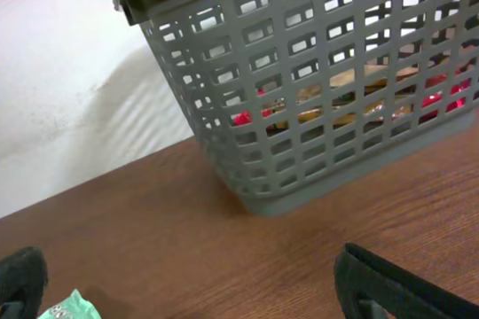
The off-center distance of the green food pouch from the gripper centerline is 125 mm left.
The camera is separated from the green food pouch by 308 mm.
